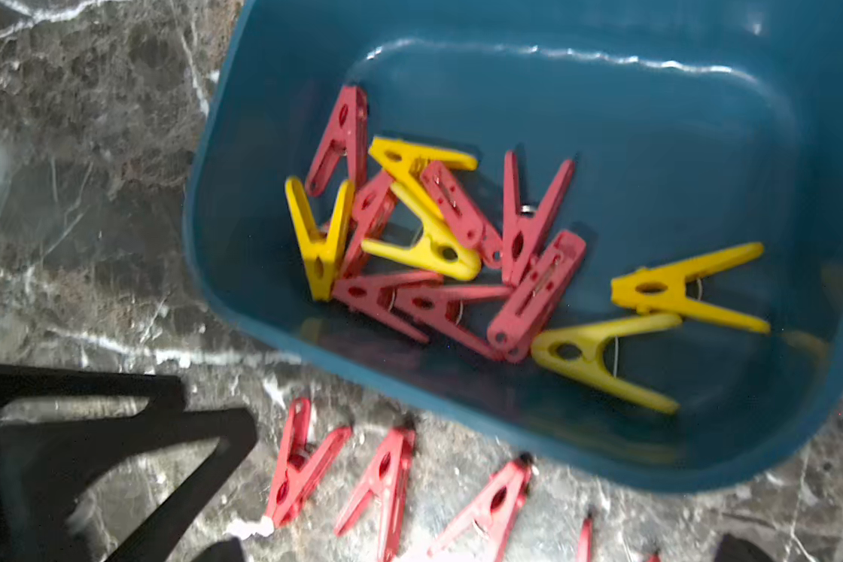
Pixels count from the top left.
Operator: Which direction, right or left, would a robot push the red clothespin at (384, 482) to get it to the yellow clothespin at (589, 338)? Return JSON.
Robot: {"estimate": "right"}
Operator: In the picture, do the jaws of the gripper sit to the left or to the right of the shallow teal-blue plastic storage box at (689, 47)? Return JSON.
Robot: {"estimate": "left"}
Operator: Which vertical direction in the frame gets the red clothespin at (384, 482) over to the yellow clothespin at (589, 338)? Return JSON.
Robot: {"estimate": "up"}
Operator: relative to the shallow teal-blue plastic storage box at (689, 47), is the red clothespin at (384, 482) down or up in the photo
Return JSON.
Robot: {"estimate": "down"}
